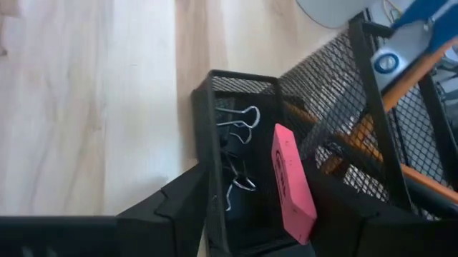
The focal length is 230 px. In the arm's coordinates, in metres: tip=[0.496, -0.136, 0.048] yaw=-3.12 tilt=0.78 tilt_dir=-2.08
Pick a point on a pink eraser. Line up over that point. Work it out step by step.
Pink eraser: at (293, 181)
Going straight down, the gripper lands at: (252, 168)
Error right in the picture: about 0.003 m
Error up in the picture: about -0.007 m
Picture right, in the arm's axes = (cos(yaw), sin(yaw)) = (cos(-3.12), sin(-3.12)) = (-1.000, -0.022)
Picture up, in the arm's axes = (-sin(yaw), cos(yaw)) = (0.022, -1.000)
Move = error right * picture right + error up * picture up = 0.003 * (-1.000, -0.022) + (-0.007) * (0.022, -1.000) = (-0.003, 0.007) m
New position = tip + move = (0.496, -0.136) + (-0.003, 0.007) = (0.493, -0.129) m
Distance to move = sqrt((-0.003)^2 + 0.007^2) = 0.008 m
Already lined up (within 0.02 m)? 0.008 < 0.02, so yes
